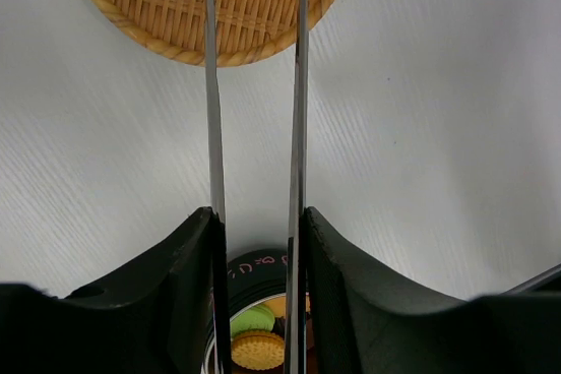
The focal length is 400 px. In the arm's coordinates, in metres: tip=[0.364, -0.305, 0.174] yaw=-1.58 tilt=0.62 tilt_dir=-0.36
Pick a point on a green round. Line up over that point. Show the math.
Green round: pixel (252, 321)
Going straight down, the gripper lands at: (210, 133)
Error right in the image ≈ 0.024 m
Error up in the image ≈ -0.152 m
Image right, in the arm's axes = (cos(yaw), sin(yaw)) = (cos(-1.58), sin(-1.58)) = (-0.009, -1.000)
Image up, in the arm's axes = (-sin(yaw), cos(yaw)) = (1.000, -0.009)
Move = error right · image right + error up · image up = 0.024 · (-0.009, -1.000) + (-0.152) · (1.000, -0.009) = (-0.152, -0.023) m
New position = tip + move = (0.364, -0.305) + (-0.152, -0.023) = (0.212, -0.328) m
Length of the move = √((-0.152)² + (-0.023)²) = 0.154 m
Lined up before moving (within 0.02 m)? 0.154 ≥ 0.02, so no
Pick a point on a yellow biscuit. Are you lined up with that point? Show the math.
Yellow biscuit: pixel (260, 351)
Going straight down, the gripper lands at: (210, 133)
Error right in the image ≈ 0.030 m
Error up in the image ≈ -0.178 m
Image right, in the arm's axes = (cos(yaw), sin(yaw)) = (cos(-1.58), sin(-1.58)) = (-0.009, -1.000)
Image up, in the arm's axes = (-sin(yaw), cos(yaw)) = (1.000, -0.009)
Move = error right · image right + error up · image up = 0.030 · (-0.009, -1.000) + (-0.178) · (1.000, -0.009) = (-0.178, -0.028) m
New position = tip + move = (0.364, -0.305) + (-0.178, -0.028) = (0.186, -0.333) m
Length of the move = √((-0.178)² + (-0.028)²) = 0.180 m
Lined up (within 0.02 m)? 0.180 ≥ 0.02, so no
